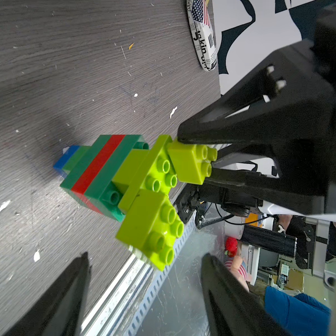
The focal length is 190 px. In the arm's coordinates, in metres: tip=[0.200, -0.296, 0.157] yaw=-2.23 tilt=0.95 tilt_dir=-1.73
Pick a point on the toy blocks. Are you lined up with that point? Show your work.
Toy blocks: pixel (100, 172)
Spot straight below the gripper: (31, 210)
Gap right in the picture ≈ 0.023 m
Gap up in the picture ≈ 0.039 m
Picture right, in the arm's axes = (cos(yaw), sin(yaw)) = (cos(-2.23), sin(-2.23)) = (-0.612, -0.790)
Picture up, in the arm's axes = (-sin(yaw), cos(yaw)) = (0.790, -0.612)
Move = gap right · picture right + gap up · picture up = 0.023 · (-0.612, -0.790) + 0.039 · (0.790, -0.612) = (0.017, -0.042) m
Target = tip + move = (0.200, -0.296) + (0.017, -0.042) = (0.217, -0.338) m
Distance to move = √(0.017² + (-0.042)²) = 0.045 m
Lined up (within 0.02 m)? 0.045 ≥ 0.02, so no
